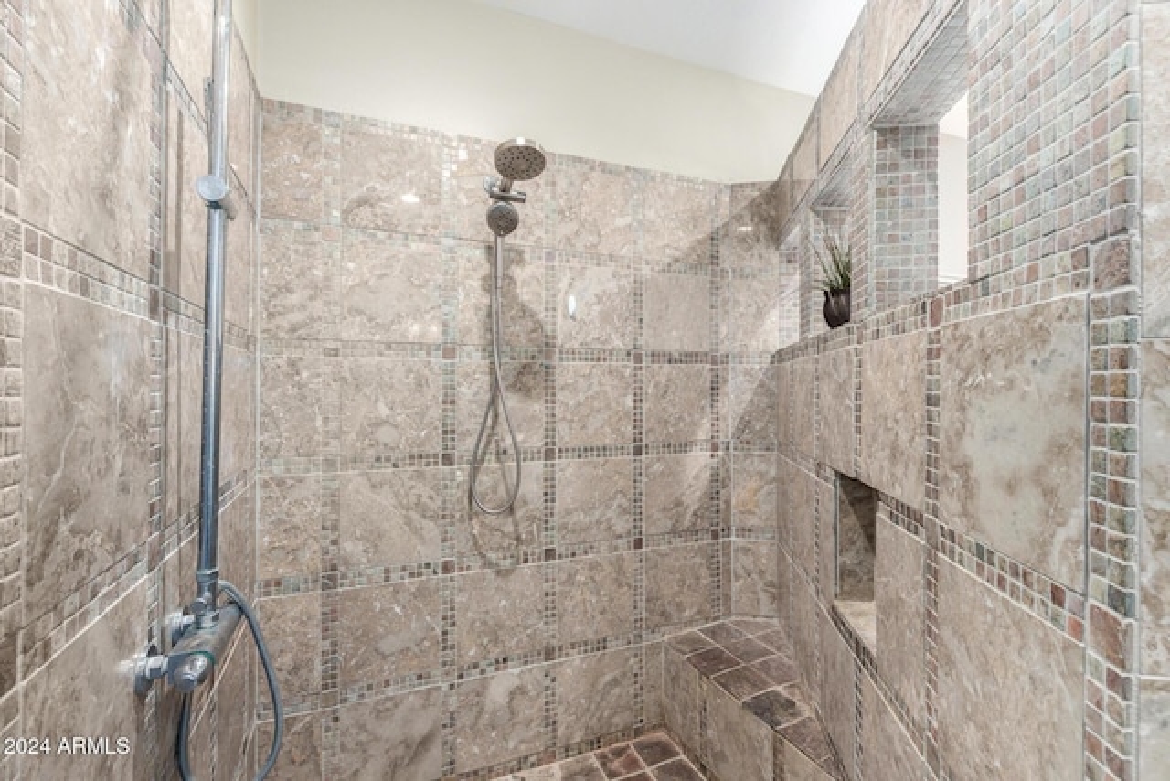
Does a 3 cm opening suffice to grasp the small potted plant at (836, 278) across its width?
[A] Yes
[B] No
[B] No
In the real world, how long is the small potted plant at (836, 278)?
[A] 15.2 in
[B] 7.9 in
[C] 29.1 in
[B] 7.9 in
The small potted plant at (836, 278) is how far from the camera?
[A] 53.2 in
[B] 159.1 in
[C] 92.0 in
[A] 53.2 in
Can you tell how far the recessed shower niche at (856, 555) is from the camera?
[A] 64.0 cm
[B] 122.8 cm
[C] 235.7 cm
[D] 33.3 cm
[B] 122.8 cm
